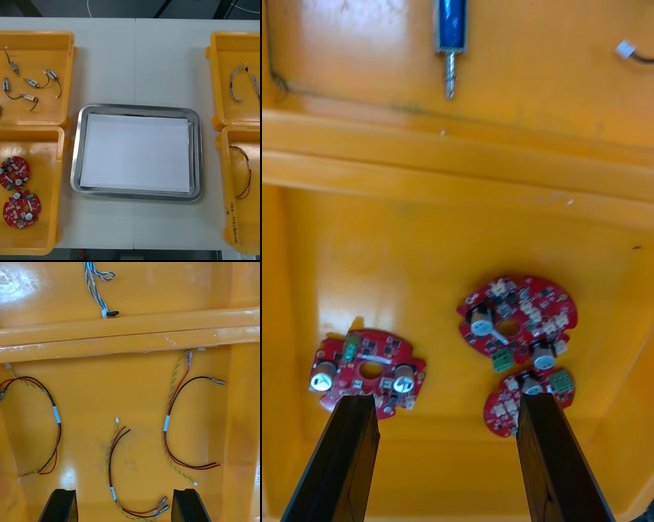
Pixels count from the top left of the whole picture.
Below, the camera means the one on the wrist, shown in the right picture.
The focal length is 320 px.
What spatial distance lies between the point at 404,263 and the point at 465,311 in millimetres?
60

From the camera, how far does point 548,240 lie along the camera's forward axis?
0.232m

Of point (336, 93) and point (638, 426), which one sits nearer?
point (336, 93)

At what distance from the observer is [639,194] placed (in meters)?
0.151

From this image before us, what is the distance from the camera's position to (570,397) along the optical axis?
0.306 m

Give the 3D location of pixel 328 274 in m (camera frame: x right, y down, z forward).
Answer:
(-0.088, 0.016, 0.234)

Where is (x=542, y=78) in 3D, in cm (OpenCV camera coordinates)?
(5.4, -10.2, 18.5)

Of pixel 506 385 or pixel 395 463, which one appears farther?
pixel 395 463

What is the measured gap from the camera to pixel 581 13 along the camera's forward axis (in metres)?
0.172

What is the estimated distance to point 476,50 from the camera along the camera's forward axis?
176 millimetres

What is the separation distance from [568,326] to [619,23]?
7.86 inches

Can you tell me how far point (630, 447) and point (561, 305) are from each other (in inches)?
6.71

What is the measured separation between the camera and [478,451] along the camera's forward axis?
32.9 centimetres

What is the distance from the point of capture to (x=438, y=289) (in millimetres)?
244

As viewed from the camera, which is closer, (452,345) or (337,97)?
(337,97)

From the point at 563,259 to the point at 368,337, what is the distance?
0.164 m

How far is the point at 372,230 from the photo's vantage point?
22.0 cm
